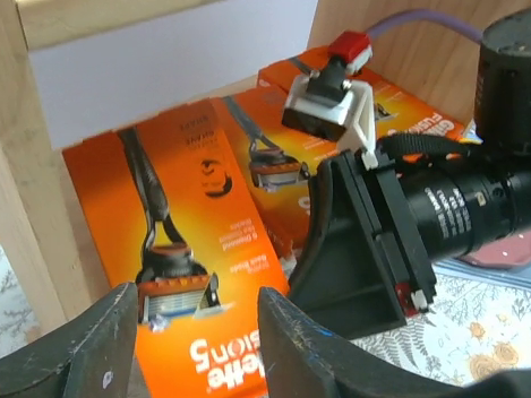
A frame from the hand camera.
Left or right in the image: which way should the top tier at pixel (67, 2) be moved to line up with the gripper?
Right

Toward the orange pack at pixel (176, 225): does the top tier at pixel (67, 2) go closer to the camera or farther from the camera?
Farther

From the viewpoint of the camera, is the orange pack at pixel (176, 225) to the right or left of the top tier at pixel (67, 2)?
Right

